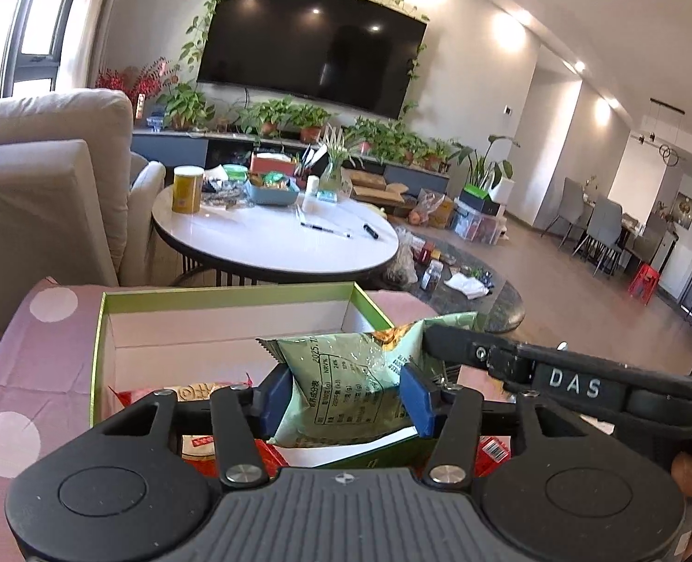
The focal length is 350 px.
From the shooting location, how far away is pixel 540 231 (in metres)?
4.133

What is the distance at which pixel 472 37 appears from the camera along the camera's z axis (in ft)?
7.918

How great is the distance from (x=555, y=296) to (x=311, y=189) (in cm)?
223.1

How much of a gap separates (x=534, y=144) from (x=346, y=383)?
449.3 cm

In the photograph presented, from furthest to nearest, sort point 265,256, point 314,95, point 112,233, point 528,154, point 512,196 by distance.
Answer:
1. point 512,196
2. point 528,154
3. point 314,95
4. point 265,256
5. point 112,233

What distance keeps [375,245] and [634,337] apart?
2.856 meters

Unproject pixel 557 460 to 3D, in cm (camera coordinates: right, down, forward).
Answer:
(4.4, 3.7, 5.6)

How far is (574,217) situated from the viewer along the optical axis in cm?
370.8

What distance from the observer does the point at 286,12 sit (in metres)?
1.872

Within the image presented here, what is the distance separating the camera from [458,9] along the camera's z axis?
87.57 inches

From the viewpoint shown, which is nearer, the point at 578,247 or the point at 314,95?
the point at 314,95

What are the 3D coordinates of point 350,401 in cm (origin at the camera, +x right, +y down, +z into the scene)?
(0.2, 4.9, 13.8)

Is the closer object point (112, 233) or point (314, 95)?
point (112, 233)

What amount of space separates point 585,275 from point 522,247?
94.8 centimetres

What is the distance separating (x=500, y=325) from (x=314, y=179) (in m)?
0.813

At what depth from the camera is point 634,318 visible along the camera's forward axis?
2703 millimetres

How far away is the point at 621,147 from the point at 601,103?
1123 mm

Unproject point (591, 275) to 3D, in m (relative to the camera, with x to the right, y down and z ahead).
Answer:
(2.900, -0.085, 3.376)

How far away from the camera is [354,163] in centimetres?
250.1

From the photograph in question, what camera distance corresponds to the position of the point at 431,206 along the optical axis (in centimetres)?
266.4

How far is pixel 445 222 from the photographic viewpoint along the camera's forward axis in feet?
9.097

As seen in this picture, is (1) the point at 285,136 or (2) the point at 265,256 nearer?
(2) the point at 265,256

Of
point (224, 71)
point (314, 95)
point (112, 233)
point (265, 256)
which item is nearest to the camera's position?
point (112, 233)
